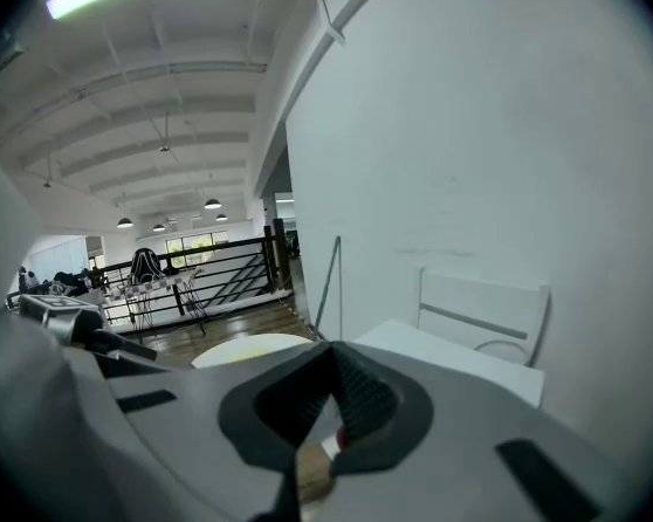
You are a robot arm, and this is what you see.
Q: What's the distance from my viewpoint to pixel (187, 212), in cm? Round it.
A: Maybe 475 cm.
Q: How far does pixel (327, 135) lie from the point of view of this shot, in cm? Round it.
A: Around 83 cm.
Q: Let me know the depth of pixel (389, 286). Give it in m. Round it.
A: It's 0.66 m away.
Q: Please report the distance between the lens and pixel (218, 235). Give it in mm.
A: The depth is 4888 mm.
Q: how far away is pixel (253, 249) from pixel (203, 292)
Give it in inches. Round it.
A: I get 38 in.
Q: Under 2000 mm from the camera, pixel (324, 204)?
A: yes
